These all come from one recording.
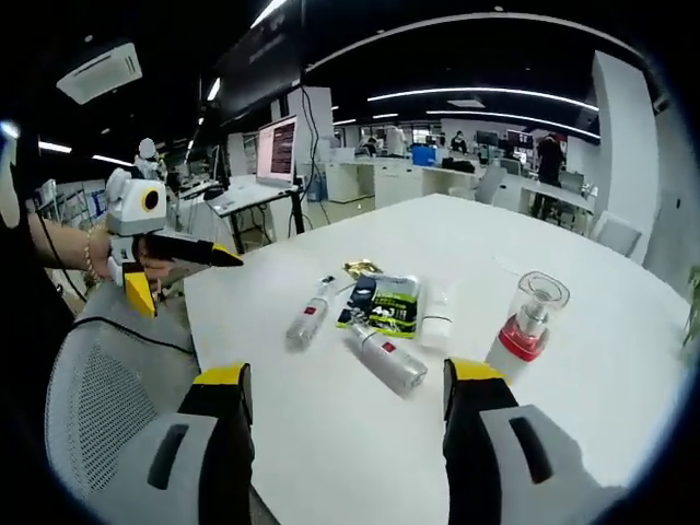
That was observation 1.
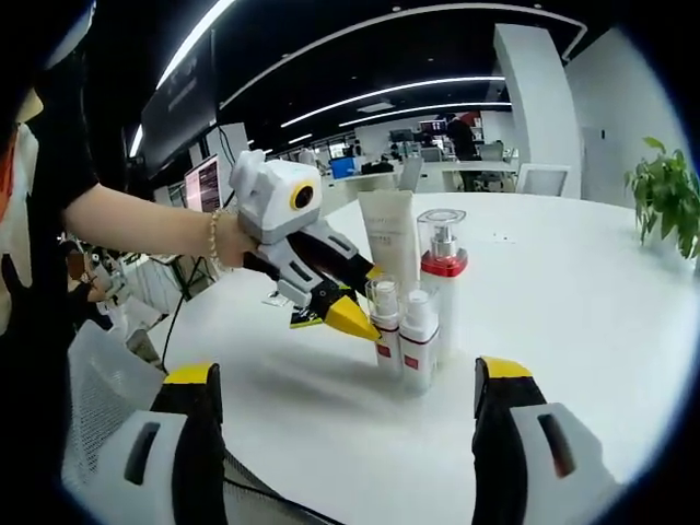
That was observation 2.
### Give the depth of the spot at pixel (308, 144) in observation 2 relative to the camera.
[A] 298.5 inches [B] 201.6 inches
[B] 201.6 inches

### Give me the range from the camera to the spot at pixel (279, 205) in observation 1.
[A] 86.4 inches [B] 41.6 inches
[A] 86.4 inches

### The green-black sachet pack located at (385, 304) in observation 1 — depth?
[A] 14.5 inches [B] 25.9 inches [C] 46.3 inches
[A] 14.5 inches

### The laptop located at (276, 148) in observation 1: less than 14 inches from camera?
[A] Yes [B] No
[B] No

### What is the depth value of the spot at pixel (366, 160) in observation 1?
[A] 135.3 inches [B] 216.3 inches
[A] 135.3 inches

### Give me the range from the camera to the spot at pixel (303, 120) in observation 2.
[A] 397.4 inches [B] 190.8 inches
[B] 190.8 inches

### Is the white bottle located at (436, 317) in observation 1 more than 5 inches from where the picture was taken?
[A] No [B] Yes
[B] Yes

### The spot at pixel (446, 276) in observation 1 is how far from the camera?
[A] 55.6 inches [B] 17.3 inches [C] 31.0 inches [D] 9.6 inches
[B] 17.3 inches

